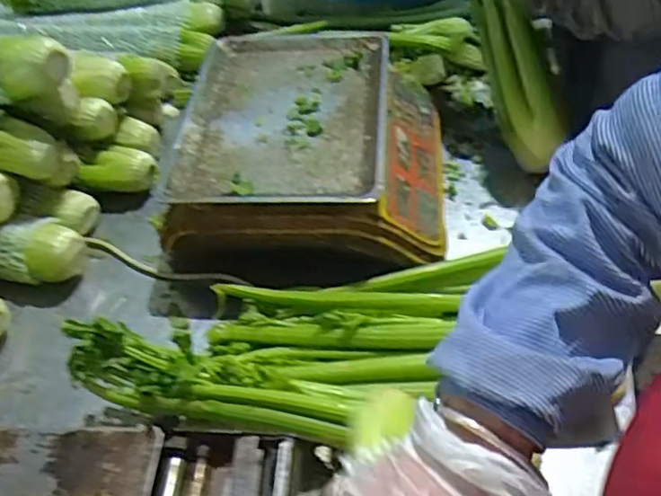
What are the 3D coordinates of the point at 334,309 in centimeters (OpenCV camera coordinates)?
(0.4, 6.3, 66.8)

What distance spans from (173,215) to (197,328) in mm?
128

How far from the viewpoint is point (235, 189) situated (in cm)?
71.9

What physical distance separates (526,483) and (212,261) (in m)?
0.53

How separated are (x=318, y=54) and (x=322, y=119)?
0.497 ft

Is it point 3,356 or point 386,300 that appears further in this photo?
point 3,356

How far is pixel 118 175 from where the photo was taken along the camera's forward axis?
2.865ft

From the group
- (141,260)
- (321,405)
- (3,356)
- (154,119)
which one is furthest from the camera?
(154,119)

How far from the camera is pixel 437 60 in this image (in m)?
1.02

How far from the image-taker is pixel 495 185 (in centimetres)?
86.0

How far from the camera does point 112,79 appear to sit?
2.967 feet

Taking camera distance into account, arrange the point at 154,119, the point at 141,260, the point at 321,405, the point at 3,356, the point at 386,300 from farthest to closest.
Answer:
the point at 154,119, the point at 141,260, the point at 3,356, the point at 386,300, the point at 321,405

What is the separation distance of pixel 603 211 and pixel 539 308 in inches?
2.38

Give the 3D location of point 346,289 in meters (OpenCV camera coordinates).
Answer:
(0.017, 0.044, 0.684)

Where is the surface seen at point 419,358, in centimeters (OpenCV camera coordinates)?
(8.3, 10.3, 60.8)

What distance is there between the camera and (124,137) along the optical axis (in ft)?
3.00

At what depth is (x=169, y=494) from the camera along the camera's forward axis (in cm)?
42.2

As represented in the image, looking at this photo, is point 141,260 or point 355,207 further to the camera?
point 141,260

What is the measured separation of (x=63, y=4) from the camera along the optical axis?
120.3 centimetres

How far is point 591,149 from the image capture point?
34.8 centimetres

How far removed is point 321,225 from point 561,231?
0.39m

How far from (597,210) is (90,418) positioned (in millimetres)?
534

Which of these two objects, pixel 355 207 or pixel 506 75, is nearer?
pixel 355 207
